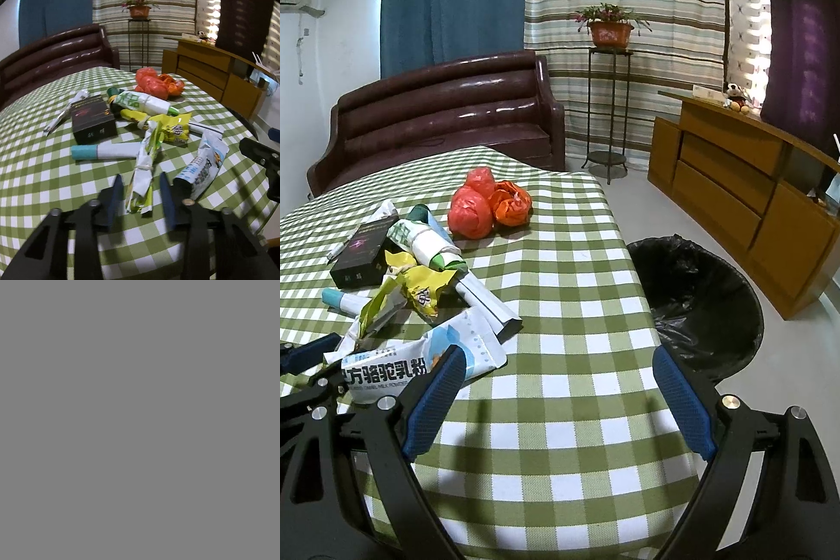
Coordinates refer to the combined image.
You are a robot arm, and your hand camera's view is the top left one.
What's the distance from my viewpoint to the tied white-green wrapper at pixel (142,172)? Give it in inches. Around 4.6 inches
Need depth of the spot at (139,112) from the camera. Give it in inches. Around 6.6 inches
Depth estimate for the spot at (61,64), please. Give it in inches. Around 54.6 inches
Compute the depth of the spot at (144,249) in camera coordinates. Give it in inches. Around 3.1 inches
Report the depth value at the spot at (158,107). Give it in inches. Around 6.6 inches
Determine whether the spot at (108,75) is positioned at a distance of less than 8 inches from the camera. No
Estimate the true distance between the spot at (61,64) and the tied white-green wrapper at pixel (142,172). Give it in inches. Around 79.3 inches
